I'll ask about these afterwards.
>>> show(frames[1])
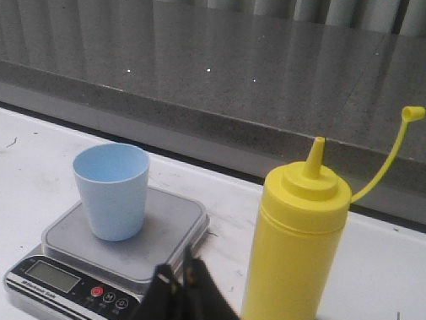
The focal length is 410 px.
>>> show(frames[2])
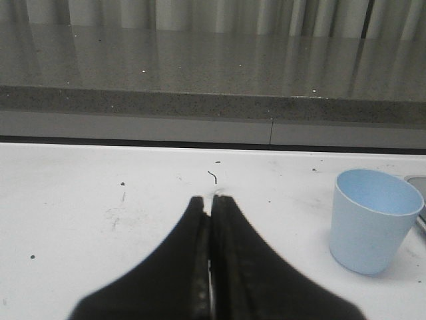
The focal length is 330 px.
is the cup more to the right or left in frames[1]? left
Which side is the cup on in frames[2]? right
